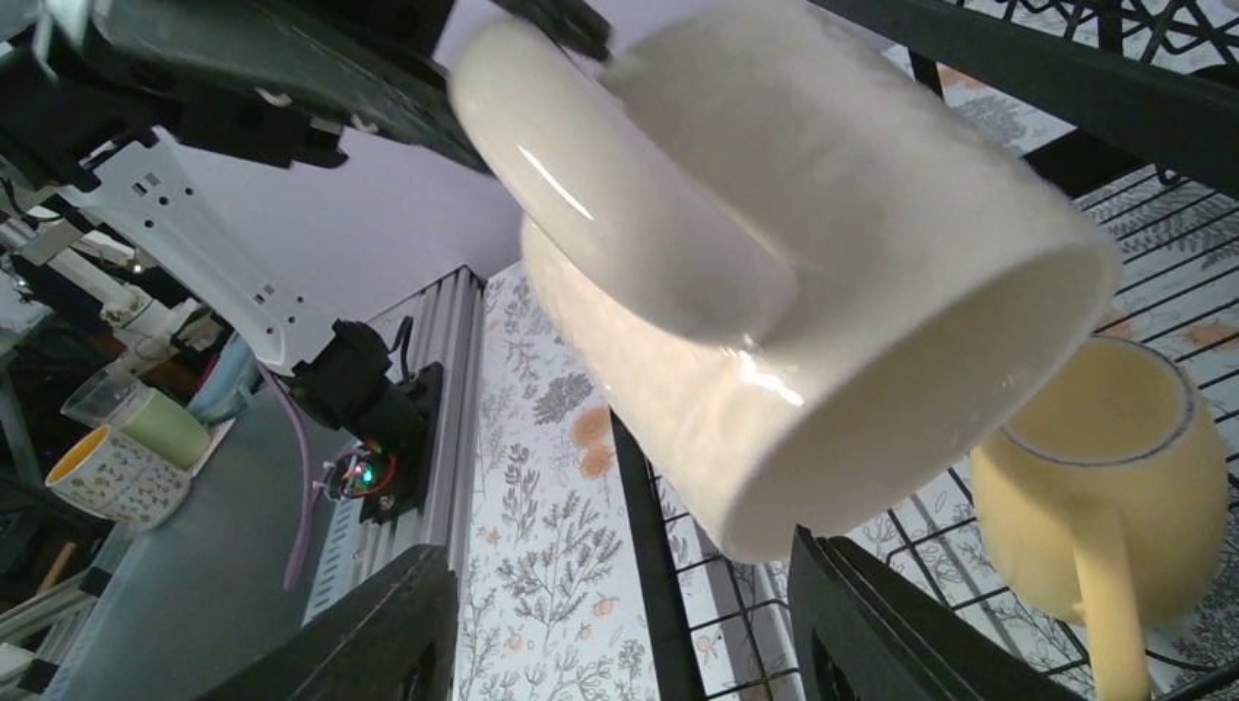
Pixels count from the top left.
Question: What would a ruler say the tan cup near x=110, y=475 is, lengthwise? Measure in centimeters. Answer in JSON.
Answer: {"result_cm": 13.9}

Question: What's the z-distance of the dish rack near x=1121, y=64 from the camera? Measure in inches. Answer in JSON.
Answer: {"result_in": 5.1}

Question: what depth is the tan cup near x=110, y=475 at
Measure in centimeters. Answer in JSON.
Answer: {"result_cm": 74.0}

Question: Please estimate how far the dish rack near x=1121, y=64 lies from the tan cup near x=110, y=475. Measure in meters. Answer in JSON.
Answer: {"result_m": 0.961}

